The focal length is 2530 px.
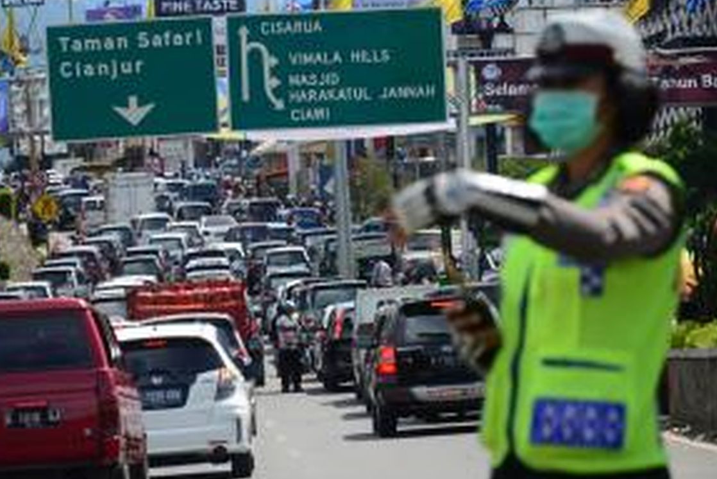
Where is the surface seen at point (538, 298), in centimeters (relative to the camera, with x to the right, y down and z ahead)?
(41, 13, 572)

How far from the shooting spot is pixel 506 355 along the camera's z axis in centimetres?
583

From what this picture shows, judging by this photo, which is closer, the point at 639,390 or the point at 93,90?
the point at 639,390

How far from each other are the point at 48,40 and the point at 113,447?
899 inches

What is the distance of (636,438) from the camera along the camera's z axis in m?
5.70

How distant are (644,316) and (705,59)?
132 feet

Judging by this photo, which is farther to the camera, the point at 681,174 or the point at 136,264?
the point at 136,264

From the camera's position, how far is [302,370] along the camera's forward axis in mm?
46150

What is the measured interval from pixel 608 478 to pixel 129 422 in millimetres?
13359

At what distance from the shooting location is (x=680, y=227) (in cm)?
571

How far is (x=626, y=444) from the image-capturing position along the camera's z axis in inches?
223

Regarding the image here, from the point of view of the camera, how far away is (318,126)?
41.0 m

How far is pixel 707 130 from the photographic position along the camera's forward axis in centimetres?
5377

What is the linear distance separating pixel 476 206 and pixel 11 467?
1323 centimetres

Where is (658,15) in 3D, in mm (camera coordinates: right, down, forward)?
(7806, -5823, 65712)

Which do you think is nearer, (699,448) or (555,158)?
(555,158)

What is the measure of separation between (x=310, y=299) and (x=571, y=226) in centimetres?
4230

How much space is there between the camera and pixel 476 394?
27.9 meters

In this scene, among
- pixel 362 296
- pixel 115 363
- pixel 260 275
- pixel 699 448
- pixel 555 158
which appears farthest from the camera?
pixel 260 275

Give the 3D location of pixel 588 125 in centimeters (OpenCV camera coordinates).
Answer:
(52, -26, 568)

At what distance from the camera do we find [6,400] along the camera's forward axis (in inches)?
712

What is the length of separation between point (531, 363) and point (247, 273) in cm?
6017

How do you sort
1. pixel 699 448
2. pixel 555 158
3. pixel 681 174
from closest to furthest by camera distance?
pixel 555 158 < pixel 699 448 < pixel 681 174
